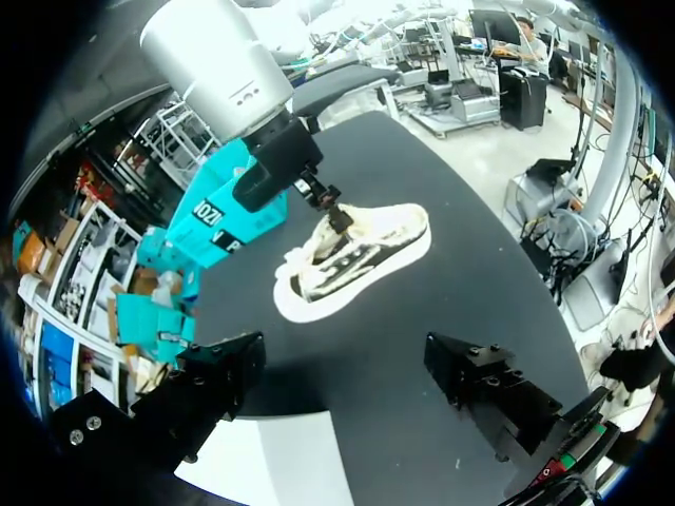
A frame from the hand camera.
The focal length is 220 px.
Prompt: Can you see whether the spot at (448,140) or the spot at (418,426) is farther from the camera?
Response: The spot at (448,140).

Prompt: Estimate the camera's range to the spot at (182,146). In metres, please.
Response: Around 2.656 m.

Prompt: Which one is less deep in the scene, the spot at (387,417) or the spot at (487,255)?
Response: The spot at (387,417).

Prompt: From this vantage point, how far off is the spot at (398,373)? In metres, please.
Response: Around 0.250 m.

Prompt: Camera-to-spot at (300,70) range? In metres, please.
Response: Around 3.371 m.

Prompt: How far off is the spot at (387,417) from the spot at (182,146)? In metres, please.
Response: Around 4.255 m.

